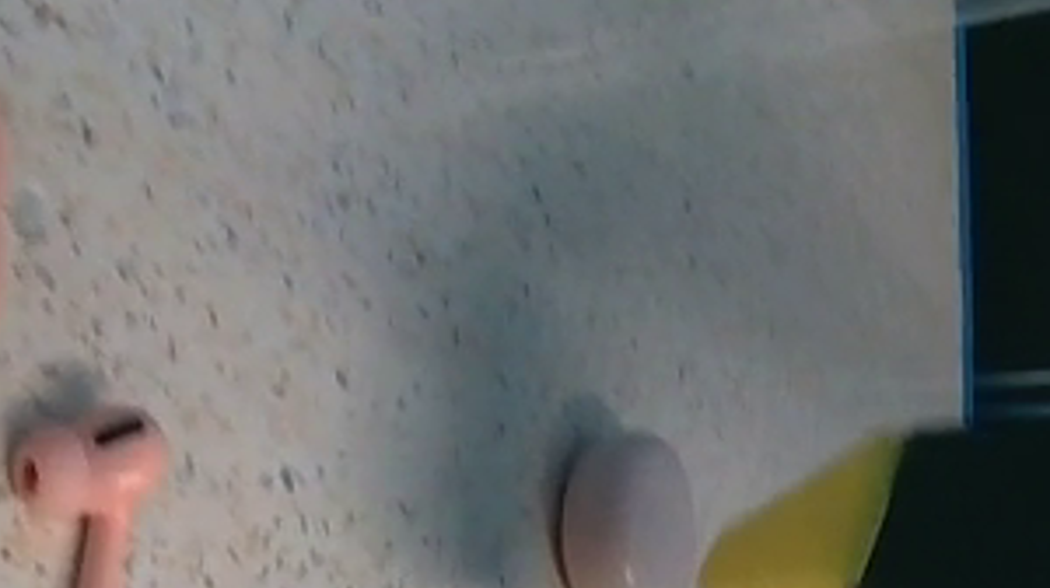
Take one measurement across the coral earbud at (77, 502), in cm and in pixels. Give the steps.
Real size: about 2.0 cm
Endpoints: (9, 480), (136, 521)
Size in pixels = sqrt((136 - 9)^2 + (521 - 480)^2) = 133 px
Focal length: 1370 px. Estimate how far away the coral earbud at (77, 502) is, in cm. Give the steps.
Depth = focal length * real size / size in pixels = 1370 * 2.0 / 133 = 20.6 cm
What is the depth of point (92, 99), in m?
0.21
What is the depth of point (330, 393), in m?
0.26
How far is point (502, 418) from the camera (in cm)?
31.5
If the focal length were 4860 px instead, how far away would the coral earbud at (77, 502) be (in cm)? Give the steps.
Depth = focal length * real size / size in pixels = 4860 * 2.0 / 133 = 73.1 cm
